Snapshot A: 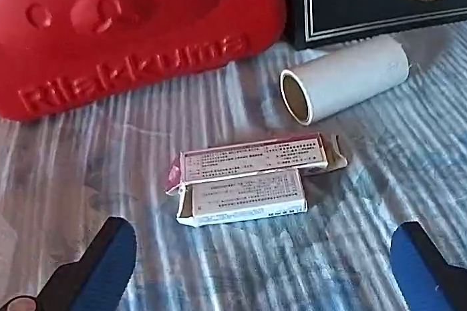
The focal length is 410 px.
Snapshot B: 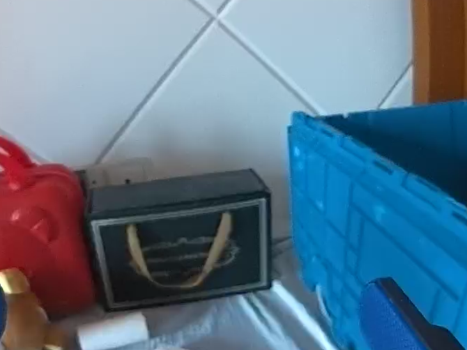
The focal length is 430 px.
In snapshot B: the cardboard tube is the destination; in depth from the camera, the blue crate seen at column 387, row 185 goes farther
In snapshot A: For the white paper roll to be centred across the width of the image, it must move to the left.
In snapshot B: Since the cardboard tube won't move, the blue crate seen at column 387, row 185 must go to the left in the image to meet it.
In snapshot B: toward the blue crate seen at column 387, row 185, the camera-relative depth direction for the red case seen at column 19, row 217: closer
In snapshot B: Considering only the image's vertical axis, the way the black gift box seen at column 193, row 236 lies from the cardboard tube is up.
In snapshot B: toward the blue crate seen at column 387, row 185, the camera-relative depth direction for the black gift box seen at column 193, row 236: closer
